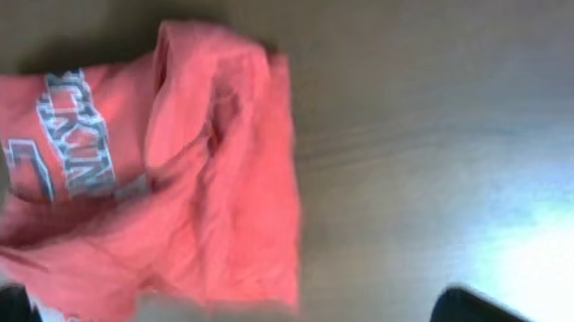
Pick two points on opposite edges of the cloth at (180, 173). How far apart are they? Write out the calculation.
Actual size ≈ 20.3 cm
Endpoints: (12, 187), (292, 164)
Size in the image = √((292 - 12)² + (187 - 164)²) = 281 px
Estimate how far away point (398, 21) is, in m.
0.276
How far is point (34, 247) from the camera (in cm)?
27.3
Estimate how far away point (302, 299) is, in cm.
34.8
